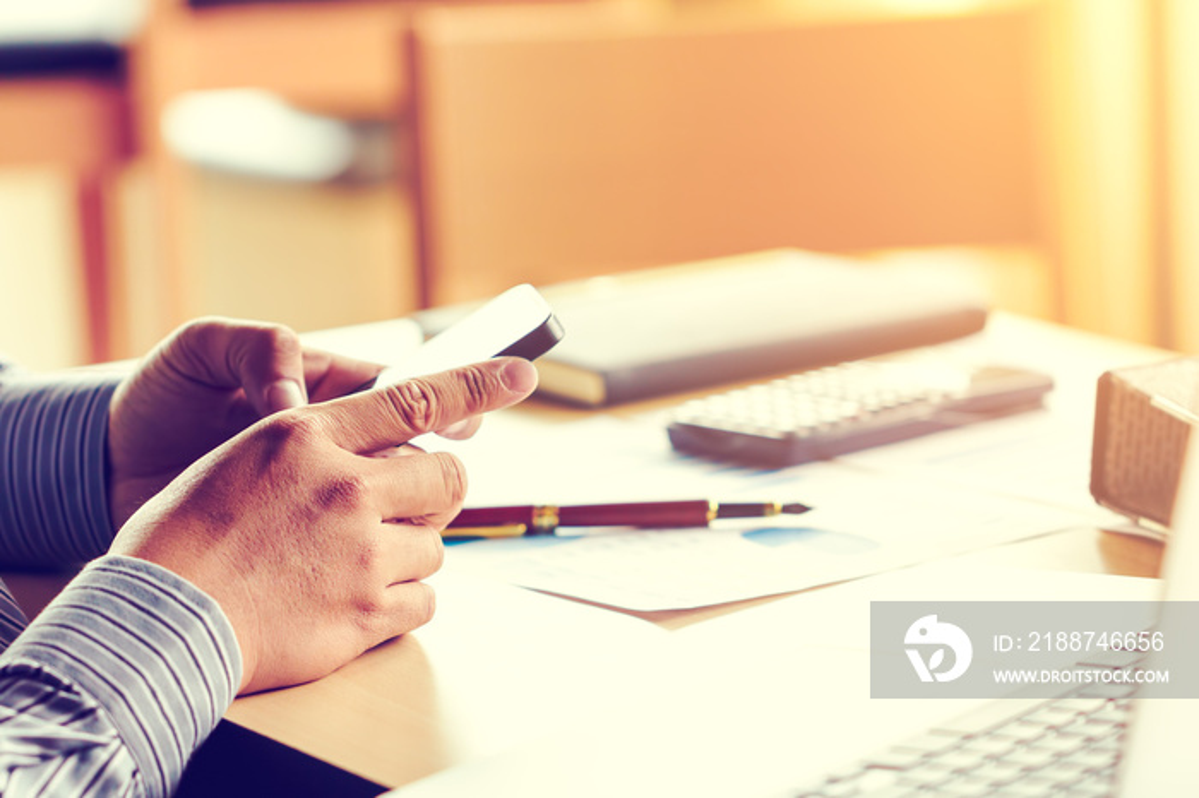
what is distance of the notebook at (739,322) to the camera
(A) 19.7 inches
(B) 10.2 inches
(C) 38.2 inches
(C) 38.2 inches
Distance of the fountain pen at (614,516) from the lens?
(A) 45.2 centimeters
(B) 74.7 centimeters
(B) 74.7 centimeters
